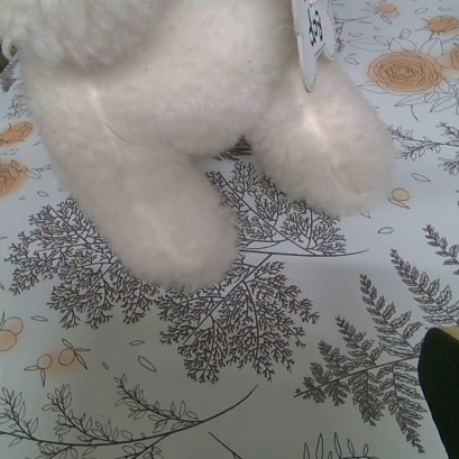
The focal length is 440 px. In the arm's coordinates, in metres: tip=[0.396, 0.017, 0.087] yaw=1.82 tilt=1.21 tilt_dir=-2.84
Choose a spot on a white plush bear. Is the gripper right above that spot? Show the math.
White plush bear: at (172, 89)
Where the gripper would land: (236, 437)
Offset right in the picture ≈ -0.007 m
Offset up in the picture ≈ 0.076 m
Picture right, in the arm's axes = (cos(yaw), sin(yaw)) = (cos(1.82), sin(1.82)) = (-0.247, 0.969)
Picture up, in the arm's axes = (-sin(yaw), cos(yaw)) = (-0.969, -0.247)
Move = offset right · picture right + offset up · picture up = -0.007 · (-0.247, 0.969) + 0.076 · (-0.969, -0.247) = (-0.072, -0.026) m
Goal = tip + move = (0.396, 0.017) + (-0.072, -0.026) = (0.324, -0.009) m
Length of the move = √((-0.072)² + (-0.026)²) = 0.077 m
Lined up (within 0.02 m)? 0.077 ≥ 0.02, so no
